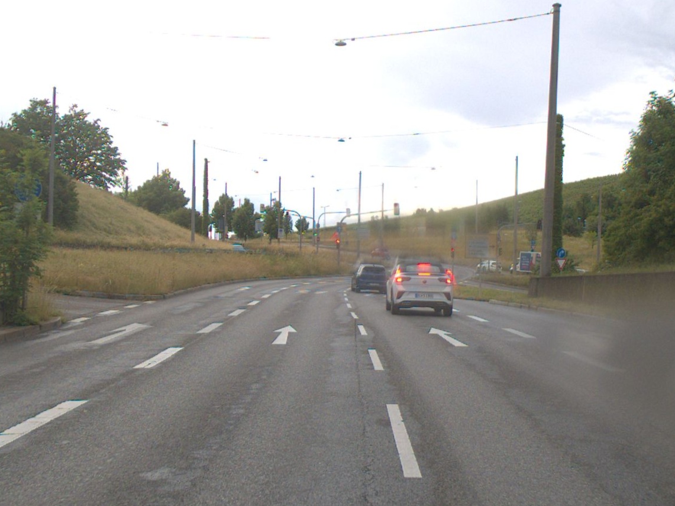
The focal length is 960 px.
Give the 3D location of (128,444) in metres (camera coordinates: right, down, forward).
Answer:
(-1.65, 1.45, 7.59)

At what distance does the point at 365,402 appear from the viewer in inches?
381

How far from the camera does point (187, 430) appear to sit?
8.09 meters

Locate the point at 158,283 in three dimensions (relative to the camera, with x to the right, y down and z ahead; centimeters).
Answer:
(-642, 103, 3427)

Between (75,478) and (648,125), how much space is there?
32610mm

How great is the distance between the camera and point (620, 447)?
24.7 feet

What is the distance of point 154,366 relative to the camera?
42.0ft

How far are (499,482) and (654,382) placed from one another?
19.2 feet

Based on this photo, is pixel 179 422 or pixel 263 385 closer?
pixel 179 422

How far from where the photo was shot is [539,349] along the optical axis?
1576cm

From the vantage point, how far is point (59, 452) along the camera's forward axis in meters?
7.15

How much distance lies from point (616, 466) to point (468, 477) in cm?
125

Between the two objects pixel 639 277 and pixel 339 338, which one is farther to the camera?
pixel 639 277

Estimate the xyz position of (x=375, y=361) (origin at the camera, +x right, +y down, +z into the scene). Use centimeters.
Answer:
(54, 149, 1377)

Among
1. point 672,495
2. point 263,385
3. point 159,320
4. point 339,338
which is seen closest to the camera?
point 672,495

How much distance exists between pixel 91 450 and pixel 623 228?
29.0 metres

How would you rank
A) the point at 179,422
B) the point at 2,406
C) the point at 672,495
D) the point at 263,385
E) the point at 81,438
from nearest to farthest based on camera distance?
1. the point at 672,495
2. the point at 81,438
3. the point at 179,422
4. the point at 2,406
5. the point at 263,385

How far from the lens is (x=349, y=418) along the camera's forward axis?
8821mm

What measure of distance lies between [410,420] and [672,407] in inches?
111

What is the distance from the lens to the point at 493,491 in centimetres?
611

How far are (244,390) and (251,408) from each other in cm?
125

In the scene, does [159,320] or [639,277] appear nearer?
[159,320]

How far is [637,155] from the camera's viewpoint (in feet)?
115
